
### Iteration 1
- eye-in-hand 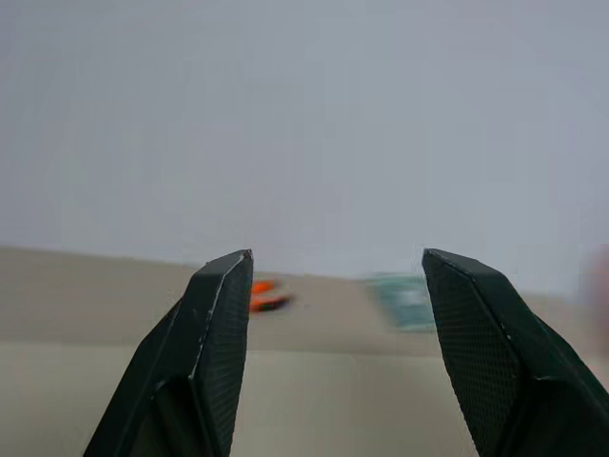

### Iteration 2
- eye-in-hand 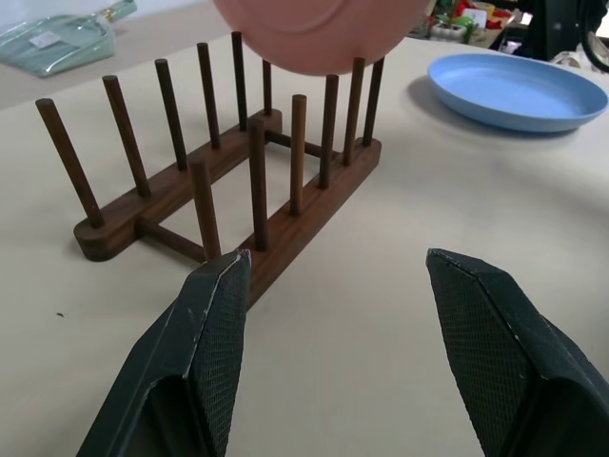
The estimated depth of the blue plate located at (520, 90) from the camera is 462 millimetres.
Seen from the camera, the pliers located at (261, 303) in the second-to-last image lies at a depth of 538 millimetres.
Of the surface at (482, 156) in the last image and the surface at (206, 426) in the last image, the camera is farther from the surface at (482, 156) in the last image.
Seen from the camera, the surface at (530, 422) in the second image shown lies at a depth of 62 millimetres.
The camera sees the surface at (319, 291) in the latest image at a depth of 219 millimetres.
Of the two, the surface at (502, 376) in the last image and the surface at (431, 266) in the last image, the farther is the surface at (431, 266) in the last image.
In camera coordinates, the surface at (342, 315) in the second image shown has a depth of 206 millimetres.
